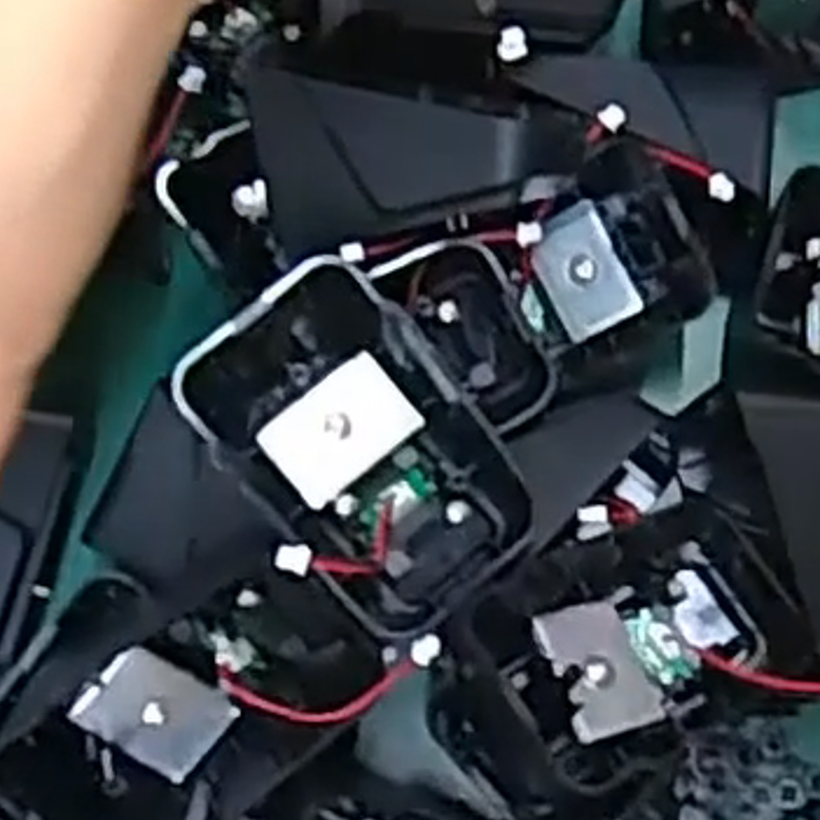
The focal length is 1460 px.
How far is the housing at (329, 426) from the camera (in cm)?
28.9
